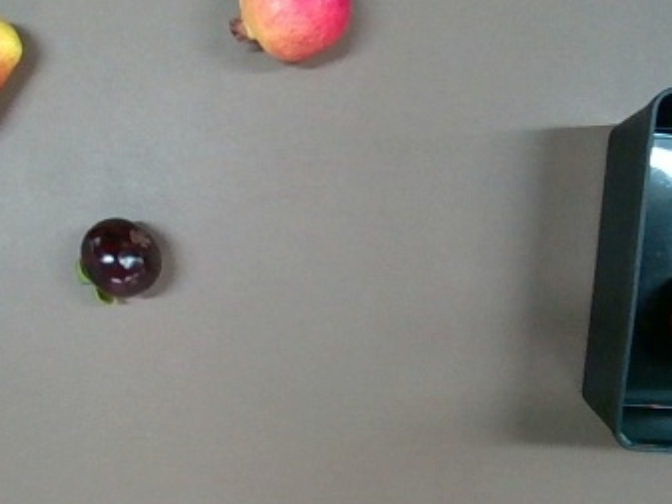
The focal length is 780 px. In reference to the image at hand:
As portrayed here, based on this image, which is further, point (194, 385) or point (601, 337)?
point (194, 385)

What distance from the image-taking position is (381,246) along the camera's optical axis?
619 mm

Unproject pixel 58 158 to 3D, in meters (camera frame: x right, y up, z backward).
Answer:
(-0.219, 0.073, -0.615)

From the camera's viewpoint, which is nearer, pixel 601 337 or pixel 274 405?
pixel 601 337

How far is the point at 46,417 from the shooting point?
622 mm

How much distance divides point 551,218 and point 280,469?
0.975ft

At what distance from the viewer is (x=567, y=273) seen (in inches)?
24.47

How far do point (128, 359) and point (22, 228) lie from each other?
13.5 centimetres

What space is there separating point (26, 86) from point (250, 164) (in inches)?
7.29

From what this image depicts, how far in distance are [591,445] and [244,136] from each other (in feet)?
1.23

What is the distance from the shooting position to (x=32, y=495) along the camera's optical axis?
2.047ft

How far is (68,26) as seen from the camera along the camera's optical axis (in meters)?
0.61

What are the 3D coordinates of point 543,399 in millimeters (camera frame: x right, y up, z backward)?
(168, -120, -624)

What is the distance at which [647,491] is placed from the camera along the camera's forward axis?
2.052 feet

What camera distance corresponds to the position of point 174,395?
62.2cm

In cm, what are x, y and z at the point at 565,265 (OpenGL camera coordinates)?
(18.1, -1.2, -62.1)

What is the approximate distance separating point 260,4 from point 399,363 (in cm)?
28.8

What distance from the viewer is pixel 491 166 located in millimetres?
618

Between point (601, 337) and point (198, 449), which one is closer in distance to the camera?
point (601, 337)

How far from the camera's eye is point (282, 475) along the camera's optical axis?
0.62m

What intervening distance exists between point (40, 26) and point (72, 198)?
0.435 ft
